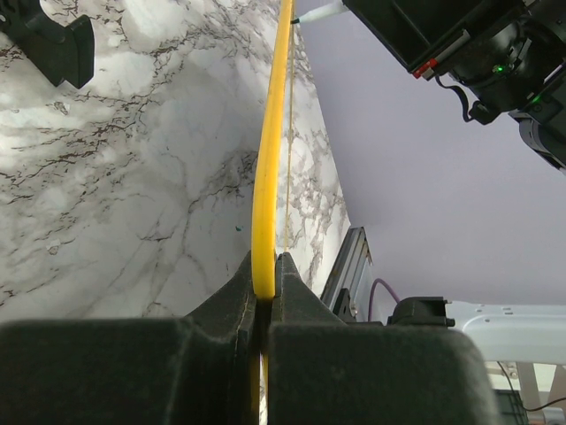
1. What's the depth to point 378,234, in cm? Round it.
73 cm
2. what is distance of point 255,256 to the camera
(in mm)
89 mm
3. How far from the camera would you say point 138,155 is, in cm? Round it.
21 cm
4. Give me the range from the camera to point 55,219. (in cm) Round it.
16 cm
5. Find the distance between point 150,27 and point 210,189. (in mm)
120 mm
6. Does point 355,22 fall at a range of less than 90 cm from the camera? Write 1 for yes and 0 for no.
1
